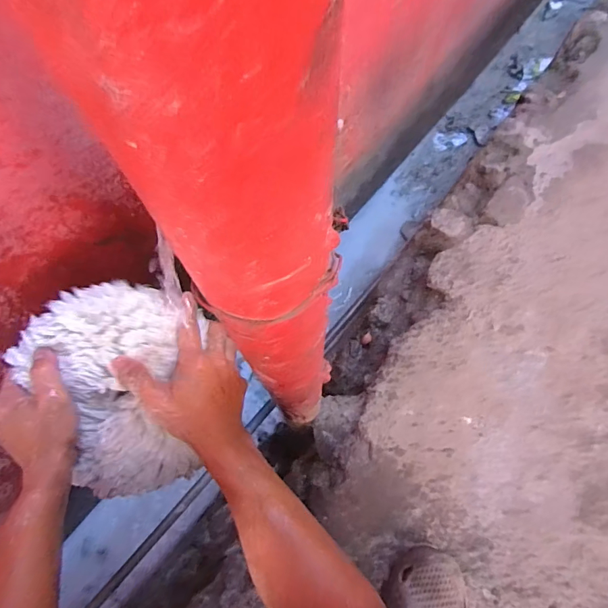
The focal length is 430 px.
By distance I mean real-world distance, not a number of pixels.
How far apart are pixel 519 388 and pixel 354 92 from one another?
636mm

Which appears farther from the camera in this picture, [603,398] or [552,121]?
[552,121]

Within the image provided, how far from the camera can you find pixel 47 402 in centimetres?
41.7

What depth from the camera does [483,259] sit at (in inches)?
32.29

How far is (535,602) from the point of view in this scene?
24.38 inches

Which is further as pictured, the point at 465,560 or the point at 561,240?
the point at 561,240

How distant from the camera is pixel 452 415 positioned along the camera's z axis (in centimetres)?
70.9

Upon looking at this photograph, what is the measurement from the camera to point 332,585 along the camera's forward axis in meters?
0.354

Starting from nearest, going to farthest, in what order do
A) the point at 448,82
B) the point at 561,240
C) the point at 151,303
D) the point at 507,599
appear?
the point at 151,303 → the point at 507,599 → the point at 561,240 → the point at 448,82

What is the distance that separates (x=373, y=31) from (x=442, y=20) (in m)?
0.333

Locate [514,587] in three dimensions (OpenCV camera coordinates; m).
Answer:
(0.313, 0.421, 0.628)

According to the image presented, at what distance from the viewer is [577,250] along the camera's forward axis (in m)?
0.822

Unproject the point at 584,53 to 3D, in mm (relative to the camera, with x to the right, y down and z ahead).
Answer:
(676, -604, 1036)

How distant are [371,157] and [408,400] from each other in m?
0.719

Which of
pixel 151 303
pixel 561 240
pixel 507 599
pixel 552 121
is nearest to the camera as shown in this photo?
pixel 151 303

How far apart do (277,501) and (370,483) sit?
1.090ft

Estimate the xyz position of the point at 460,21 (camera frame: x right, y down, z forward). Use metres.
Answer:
(0.397, -0.716, 1.095)

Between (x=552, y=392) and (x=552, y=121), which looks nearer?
(x=552, y=392)

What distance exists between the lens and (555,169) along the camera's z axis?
0.901 m

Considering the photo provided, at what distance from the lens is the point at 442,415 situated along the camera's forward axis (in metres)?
0.710

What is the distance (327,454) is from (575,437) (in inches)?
15.81

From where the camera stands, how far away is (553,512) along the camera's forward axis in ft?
2.130

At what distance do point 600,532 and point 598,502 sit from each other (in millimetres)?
43
